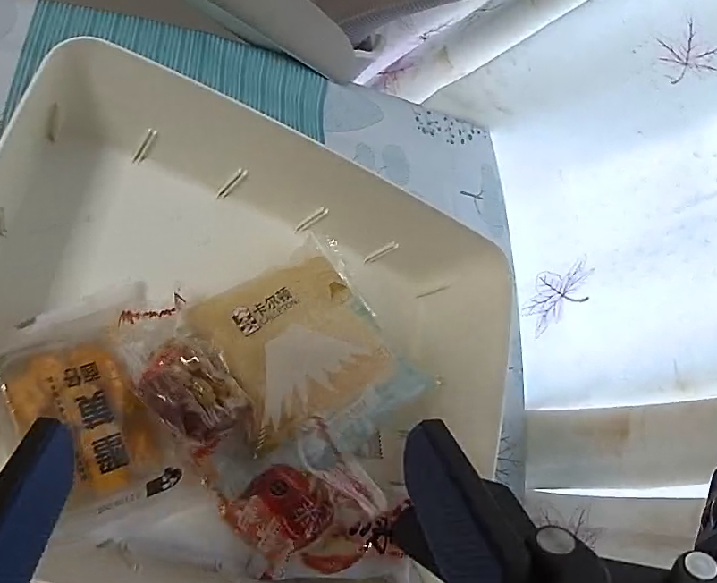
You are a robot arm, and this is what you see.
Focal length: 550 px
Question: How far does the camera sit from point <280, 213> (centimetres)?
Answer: 36.6 cm.

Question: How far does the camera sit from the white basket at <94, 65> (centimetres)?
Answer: 24.6 cm.

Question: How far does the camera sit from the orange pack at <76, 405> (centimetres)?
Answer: 22.8 cm.

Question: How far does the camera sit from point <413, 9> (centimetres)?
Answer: 47.3 cm.

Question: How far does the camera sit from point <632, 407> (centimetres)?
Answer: 40.4 cm.

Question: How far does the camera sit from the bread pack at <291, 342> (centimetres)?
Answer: 31.5 cm.

